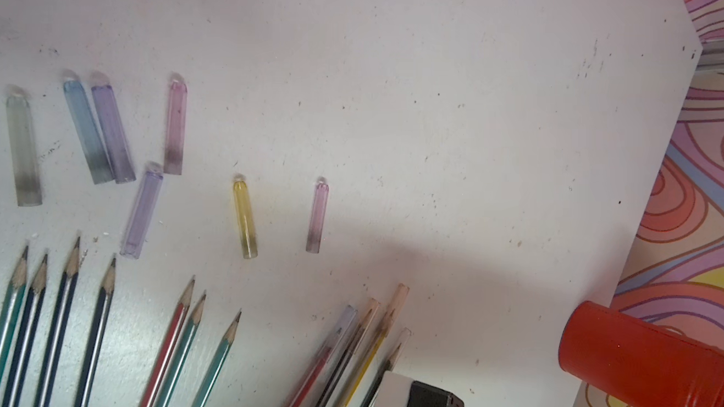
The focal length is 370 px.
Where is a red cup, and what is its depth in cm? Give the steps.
Position in the image: (672, 375)
Endpoints: (630, 405), (663, 329)
Size in the image = sqrt((663 - 630)^2 + (405 - 329)^2) = 83 px
Physical size ≈ 9.7 cm
Distance from the camera = focal length * physical size / size in the image = 370 * 9.7 / 83 = 43.2 cm
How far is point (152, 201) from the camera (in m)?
0.212
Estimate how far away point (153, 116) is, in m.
0.204
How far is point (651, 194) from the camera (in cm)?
63.1
